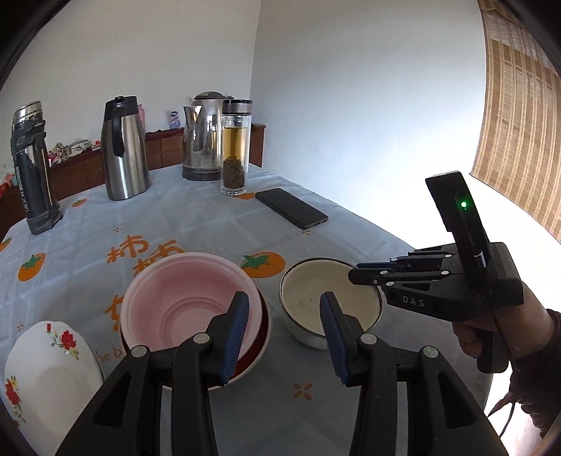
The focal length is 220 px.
I'd like the distance from the camera to the spot at (344, 396). I need it in cm. Round it. 15 centimeters
i need the depth for the spot at (421, 172)
I need it in cm. Round it. 118 centimeters
From the camera, how far is the spot at (393, 96), in cm? Round it. 111 centimeters
Nearer to camera: the spot at (310, 308), or the spot at (387, 115)? the spot at (310, 308)
Give me the range from the camera to the spot at (432, 109). I need it in cm. Round it. 94 centimeters
What's the distance between the spot at (310, 308) and the spot at (421, 172), in cm? Round it. 143 centimeters
the depth at the spot at (363, 230), in cm? Round it. 41 centimeters
Checking: how far is the spot at (344, 396) from the spot at (432, 109), in cm? Round it. 156 centimeters
